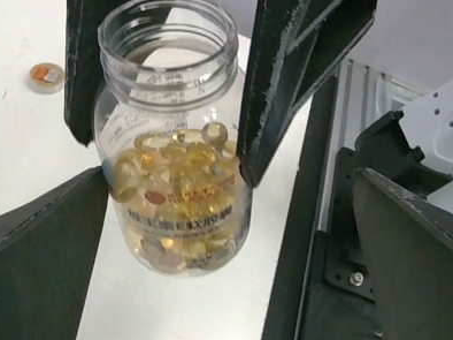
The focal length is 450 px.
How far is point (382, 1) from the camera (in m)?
0.68
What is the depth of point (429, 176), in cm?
41.7
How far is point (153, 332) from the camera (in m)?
0.39
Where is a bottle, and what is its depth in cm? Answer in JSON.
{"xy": [167, 108], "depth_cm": 11.4}
